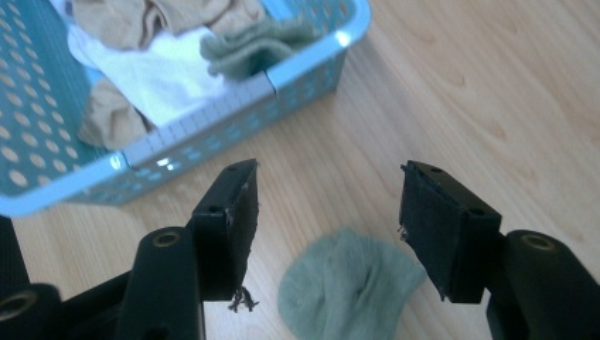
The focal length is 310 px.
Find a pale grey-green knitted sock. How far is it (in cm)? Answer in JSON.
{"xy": [351, 281], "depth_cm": 19.2}
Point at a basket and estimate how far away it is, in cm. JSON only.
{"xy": [57, 170], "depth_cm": 18.9}
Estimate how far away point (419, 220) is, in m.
0.090
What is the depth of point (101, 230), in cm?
22.1
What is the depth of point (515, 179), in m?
0.219
